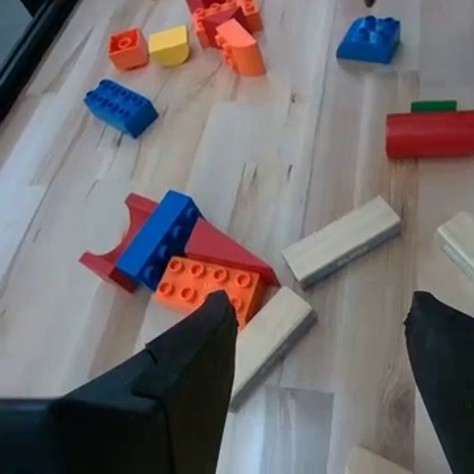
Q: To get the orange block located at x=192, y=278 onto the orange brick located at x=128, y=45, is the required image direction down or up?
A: up
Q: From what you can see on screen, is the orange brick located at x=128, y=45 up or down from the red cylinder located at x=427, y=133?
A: up
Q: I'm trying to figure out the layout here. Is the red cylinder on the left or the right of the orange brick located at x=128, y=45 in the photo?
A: right
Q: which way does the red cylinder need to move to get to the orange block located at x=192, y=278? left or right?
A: left
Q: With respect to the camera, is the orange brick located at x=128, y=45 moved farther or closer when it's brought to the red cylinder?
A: closer
